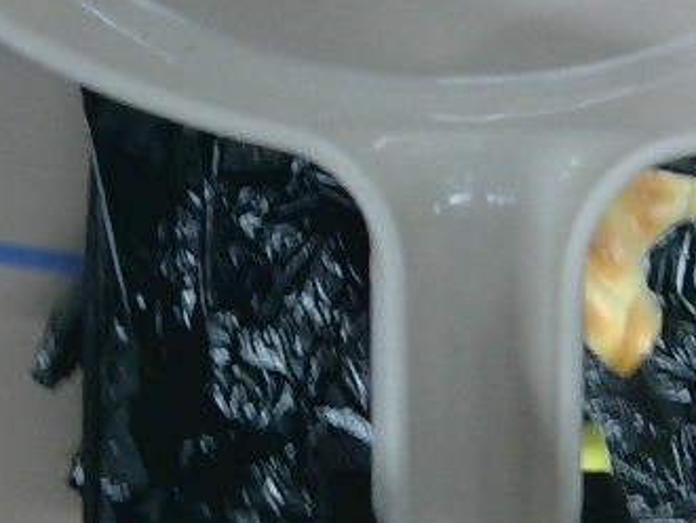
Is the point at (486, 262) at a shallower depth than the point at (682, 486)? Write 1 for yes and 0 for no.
1

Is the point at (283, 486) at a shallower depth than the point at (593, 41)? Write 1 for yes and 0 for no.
0

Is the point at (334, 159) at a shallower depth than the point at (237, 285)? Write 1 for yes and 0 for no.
1

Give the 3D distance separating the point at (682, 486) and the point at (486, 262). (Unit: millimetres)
278 millimeters

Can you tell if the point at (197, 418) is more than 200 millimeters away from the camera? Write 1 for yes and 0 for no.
1

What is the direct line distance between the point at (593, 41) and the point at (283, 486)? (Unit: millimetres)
248 millimeters

